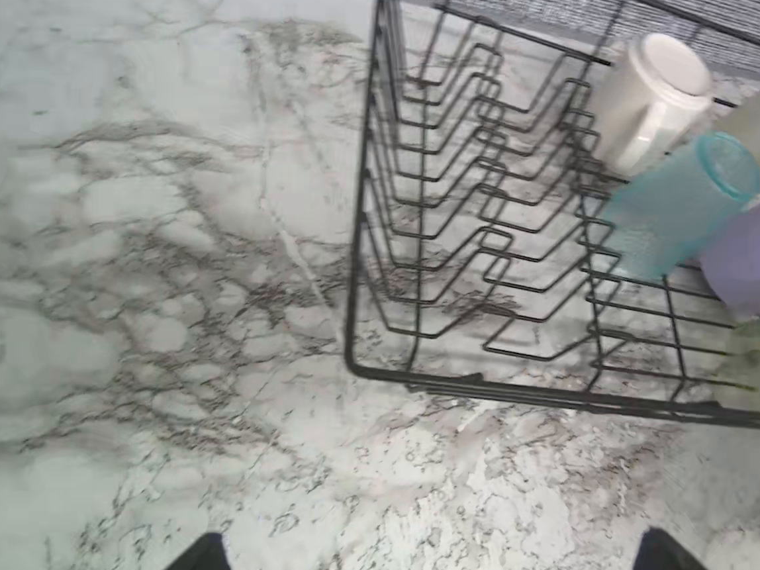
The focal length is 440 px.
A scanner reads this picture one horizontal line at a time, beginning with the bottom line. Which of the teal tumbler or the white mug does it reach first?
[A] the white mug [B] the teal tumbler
B
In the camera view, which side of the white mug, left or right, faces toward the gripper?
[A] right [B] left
B
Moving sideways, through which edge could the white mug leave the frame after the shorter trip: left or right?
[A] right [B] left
A
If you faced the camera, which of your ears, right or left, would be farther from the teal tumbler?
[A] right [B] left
A
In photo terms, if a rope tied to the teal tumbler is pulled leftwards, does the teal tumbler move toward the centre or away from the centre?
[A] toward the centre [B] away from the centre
A
